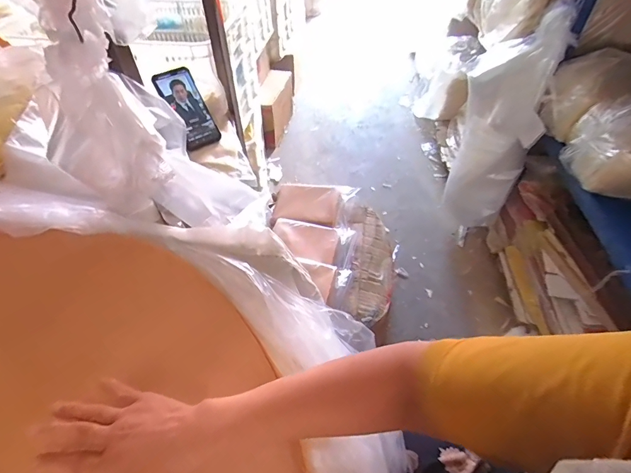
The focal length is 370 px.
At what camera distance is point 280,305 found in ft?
1.583

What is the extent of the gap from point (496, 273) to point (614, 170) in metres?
0.532

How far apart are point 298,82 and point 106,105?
1766mm

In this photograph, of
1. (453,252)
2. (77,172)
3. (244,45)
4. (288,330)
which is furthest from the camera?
(453,252)

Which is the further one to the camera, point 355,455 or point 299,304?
point 299,304

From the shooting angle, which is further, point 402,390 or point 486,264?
point 486,264

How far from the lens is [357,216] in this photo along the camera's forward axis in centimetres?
117.9

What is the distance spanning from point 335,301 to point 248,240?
0.469 metres

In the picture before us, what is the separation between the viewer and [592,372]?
0.202m

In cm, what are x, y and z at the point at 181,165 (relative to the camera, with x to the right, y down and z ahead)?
(-16.9, -8.9, 46.1)

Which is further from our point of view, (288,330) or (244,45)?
(244,45)

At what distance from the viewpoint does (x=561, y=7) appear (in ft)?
2.763

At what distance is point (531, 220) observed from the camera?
1117mm

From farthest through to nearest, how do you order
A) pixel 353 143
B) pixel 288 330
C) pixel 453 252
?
pixel 353 143, pixel 453 252, pixel 288 330

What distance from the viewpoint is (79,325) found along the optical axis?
534 millimetres

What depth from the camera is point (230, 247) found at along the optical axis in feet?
1.687

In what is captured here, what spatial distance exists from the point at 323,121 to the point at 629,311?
142.7 centimetres

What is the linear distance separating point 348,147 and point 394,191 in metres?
0.386

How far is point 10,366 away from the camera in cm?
46.4

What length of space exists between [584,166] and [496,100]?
33.5cm

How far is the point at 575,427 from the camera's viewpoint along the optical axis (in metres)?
0.201

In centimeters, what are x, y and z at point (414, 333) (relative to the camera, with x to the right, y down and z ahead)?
(29.2, 28.7, 108.3)

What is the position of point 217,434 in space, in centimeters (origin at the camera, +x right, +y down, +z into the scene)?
(-8.7, 17.5, 32.1)
